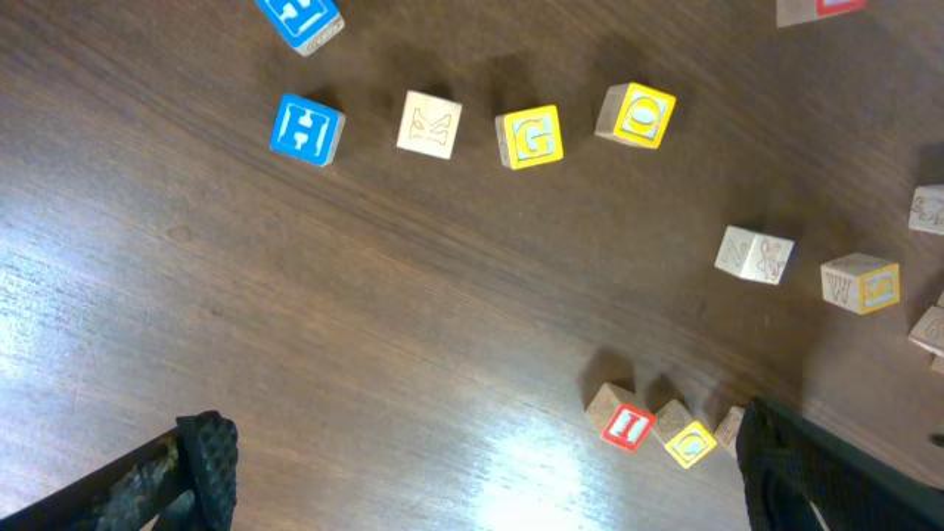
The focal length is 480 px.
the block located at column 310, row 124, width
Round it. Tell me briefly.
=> 3 centimeters or so.
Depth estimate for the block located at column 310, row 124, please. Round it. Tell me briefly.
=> Its depth is about 25 centimeters.
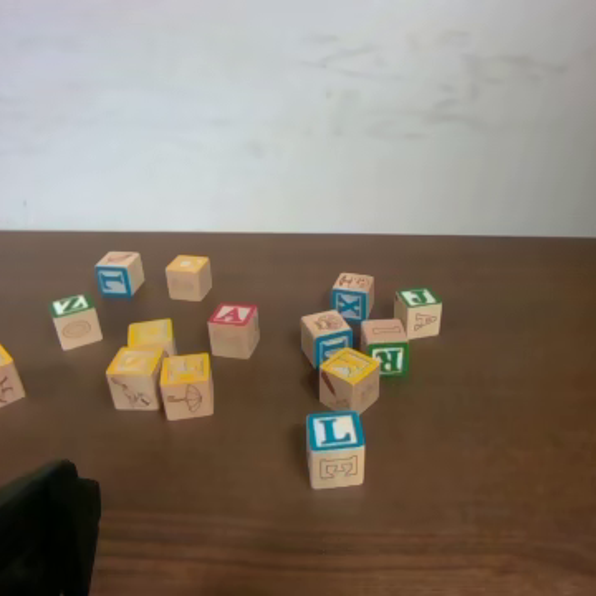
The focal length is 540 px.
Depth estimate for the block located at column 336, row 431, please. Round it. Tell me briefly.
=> Its depth is about 30 centimeters.
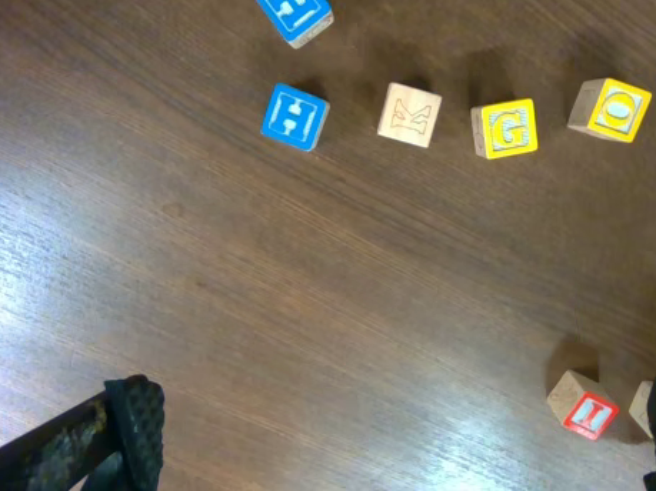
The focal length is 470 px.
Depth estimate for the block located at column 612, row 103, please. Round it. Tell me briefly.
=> Its depth is about 27 centimeters.
